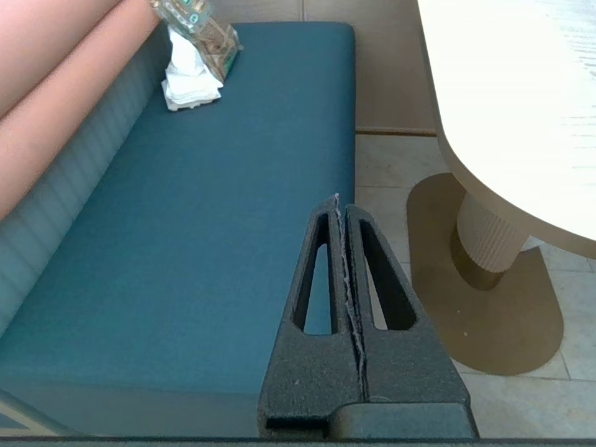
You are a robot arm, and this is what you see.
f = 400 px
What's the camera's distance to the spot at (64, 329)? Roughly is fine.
618mm
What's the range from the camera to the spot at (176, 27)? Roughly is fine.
988mm
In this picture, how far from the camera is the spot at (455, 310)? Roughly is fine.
1126mm
